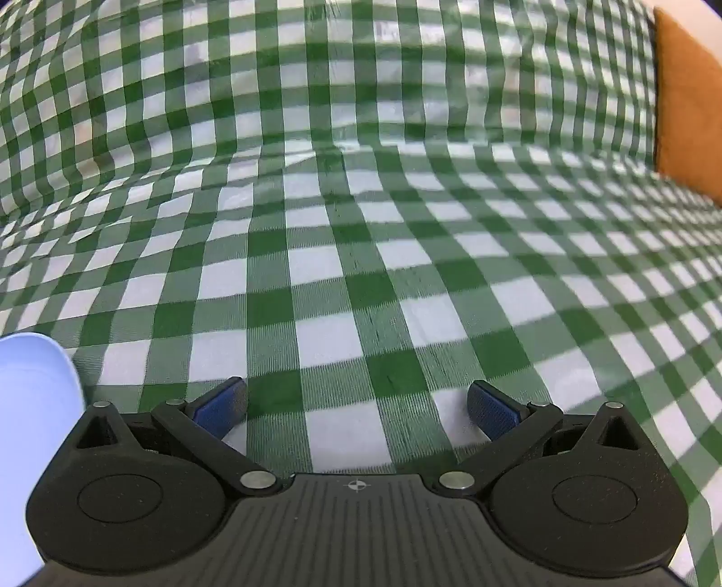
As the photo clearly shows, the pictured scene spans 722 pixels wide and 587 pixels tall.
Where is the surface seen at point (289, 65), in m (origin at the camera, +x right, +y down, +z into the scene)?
(-0.071, -0.247, 0.285)

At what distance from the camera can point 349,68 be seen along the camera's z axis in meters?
0.30

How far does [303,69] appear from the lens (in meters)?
0.29

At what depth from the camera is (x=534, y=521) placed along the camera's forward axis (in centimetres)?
4.3

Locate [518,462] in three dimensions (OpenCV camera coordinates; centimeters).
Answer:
(3.4, 3.4, 5.9)

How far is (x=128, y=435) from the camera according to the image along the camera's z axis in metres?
0.06

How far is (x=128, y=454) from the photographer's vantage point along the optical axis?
5.3 cm

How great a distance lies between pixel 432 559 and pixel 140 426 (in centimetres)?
7.6

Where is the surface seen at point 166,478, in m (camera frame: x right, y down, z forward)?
(-0.034, 0.032, 0.047)

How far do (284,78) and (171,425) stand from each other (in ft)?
1.14

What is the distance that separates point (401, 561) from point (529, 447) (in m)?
0.04

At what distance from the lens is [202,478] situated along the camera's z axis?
1.99 inches

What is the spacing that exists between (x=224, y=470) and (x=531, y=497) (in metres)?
0.06

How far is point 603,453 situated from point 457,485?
3.7 cm

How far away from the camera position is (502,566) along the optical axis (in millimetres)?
35

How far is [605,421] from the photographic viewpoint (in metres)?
0.07

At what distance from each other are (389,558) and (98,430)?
0.08 meters

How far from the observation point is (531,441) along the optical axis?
2.59 inches
